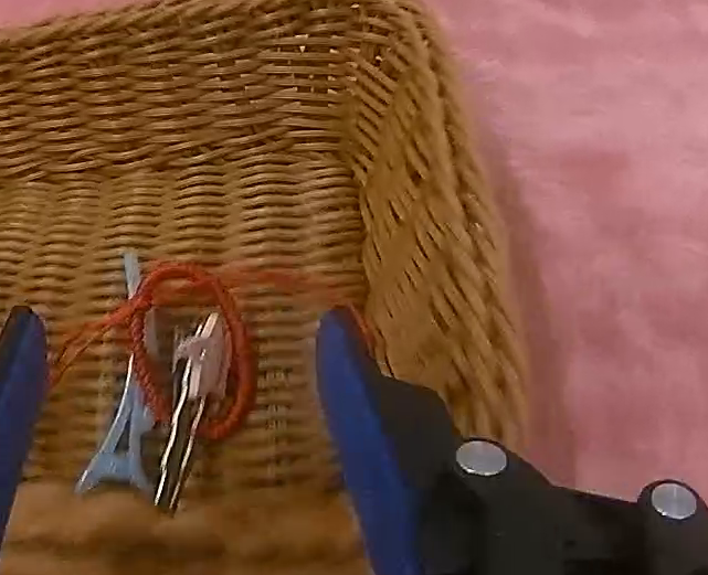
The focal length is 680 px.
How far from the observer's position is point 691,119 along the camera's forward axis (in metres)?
0.25

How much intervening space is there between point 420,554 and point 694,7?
1.011 feet

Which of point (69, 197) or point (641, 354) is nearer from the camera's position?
point (641, 354)

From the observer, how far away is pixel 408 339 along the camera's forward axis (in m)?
0.18

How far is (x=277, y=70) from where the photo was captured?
0.23 m

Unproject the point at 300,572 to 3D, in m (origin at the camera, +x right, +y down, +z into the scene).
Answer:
(-0.007, 0.055, 0.124)

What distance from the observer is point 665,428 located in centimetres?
18.6

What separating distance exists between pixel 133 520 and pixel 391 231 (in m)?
0.11

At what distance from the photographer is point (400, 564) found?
80mm

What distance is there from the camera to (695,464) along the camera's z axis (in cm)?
17.9

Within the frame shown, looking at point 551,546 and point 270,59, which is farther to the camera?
point 270,59

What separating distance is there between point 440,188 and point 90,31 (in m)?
0.14

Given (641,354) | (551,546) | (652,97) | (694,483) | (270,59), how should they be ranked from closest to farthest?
(551,546) < (694,483) < (641,354) < (270,59) < (652,97)

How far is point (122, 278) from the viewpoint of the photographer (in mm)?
215

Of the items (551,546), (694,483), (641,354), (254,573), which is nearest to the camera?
(551,546)

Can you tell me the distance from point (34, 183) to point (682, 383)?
243mm

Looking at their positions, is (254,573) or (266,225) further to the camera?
(266,225)

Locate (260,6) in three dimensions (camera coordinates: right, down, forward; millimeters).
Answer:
(-29, -93, 212)

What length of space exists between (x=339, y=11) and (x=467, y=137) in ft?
0.24

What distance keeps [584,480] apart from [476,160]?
0.09 metres

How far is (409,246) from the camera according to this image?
18.6 cm

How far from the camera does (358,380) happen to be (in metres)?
0.10

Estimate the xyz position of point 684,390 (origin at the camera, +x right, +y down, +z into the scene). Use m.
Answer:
(0.103, 0.035, 0.192)
